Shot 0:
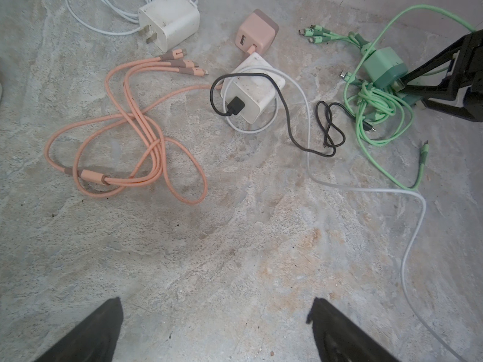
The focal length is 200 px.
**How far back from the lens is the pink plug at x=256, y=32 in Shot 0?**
That's 10.3 inches.

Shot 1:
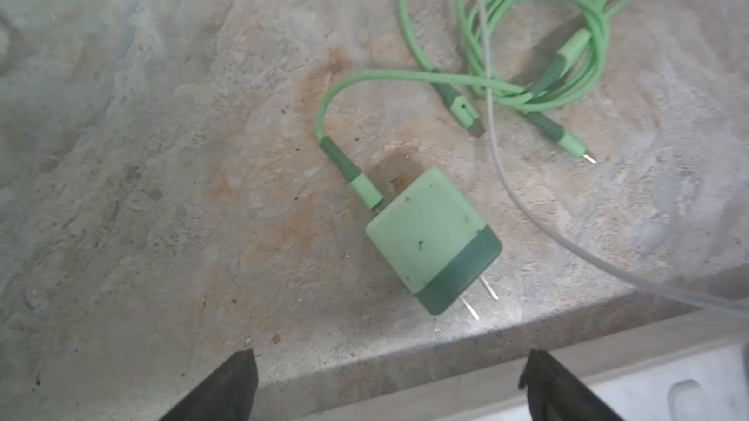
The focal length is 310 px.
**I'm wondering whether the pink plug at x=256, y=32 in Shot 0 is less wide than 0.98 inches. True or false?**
false

